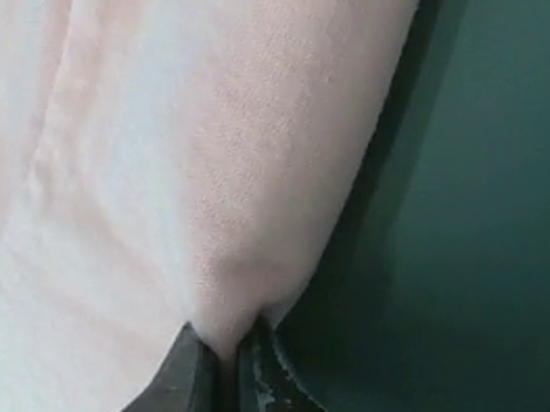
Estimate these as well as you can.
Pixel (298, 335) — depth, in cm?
It's about 13.6 centimeters away.
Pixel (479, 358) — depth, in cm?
It's about 11.8 centimeters away.
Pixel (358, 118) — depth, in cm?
It's about 11.7 centimeters away.
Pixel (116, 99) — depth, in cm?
It's about 14.4 centimeters away.
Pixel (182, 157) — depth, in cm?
It's about 12.7 centimeters away.
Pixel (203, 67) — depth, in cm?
It's about 12.4 centimeters away.
